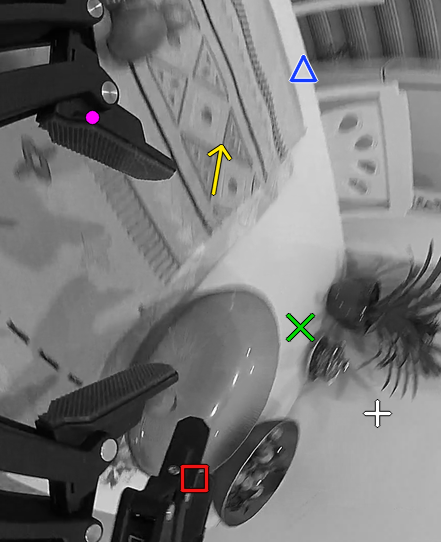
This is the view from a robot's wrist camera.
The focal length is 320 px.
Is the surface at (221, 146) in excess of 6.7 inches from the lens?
Yes.

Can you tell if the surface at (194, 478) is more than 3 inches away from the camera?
Yes.

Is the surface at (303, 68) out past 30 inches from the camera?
No.

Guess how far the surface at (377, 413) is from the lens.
About 25.4 inches.

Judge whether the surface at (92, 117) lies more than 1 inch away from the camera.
Yes.

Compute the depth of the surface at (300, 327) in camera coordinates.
About 26.6 inches.

